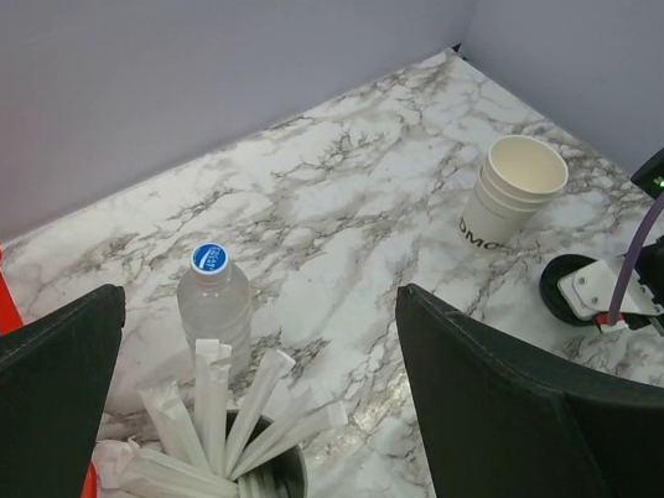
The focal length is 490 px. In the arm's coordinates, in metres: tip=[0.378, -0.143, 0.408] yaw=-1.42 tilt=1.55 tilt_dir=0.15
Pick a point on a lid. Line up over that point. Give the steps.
Lid: pixel (209, 259)
Spot straight below the gripper: (251, 486)
Offset right in the image ≈ -0.037 m
Offset up in the image ≈ 0.136 m
Image right, in the arm's axes = (cos(yaw), sin(yaw)) = (cos(-1.42), sin(-1.42)) = (0.150, -0.989)
Image up, in the arm's axes = (-sin(yaw), cos(yaw)) = (0.989, 0.150)
Move = offset right * image right + offset up * image up = -0.037 * (0.150, -0.989) + 0.136 * (0.989, 0.150) = (0.129, 0.057) m
Target = tip + move = (0.378, -0.143) + (0.129, 0.057) = (0.507, -0.086) m
Distance to move = sqrt(0.129^2 + 0.057^2) = 0.141 m
Lined up before moving (within 0.02 m)? 0.141 >= 0.02, so no
